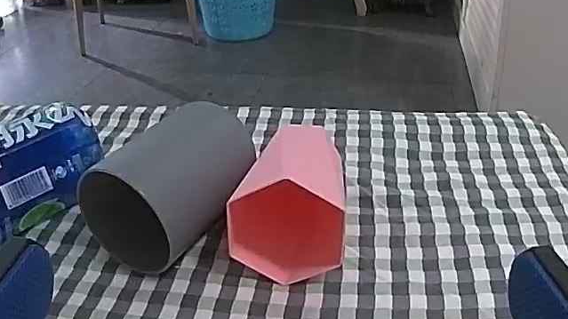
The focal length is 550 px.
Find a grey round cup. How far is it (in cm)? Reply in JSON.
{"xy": [157, 194], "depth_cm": 29.2}
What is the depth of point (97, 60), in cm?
200.4
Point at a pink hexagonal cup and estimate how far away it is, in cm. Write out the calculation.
Pixel: (285, 213)
Opposite edges: (228, 204), (345, 204)
Apparent span = 345 − 228 = 117 px
Real span ≈ 6.1 cm
Depth = focal length × real span ÷ apparent span = 550 × 6.1 ÷ 117 = 28.7 cm
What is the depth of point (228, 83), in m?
1.79
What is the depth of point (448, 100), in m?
1.65
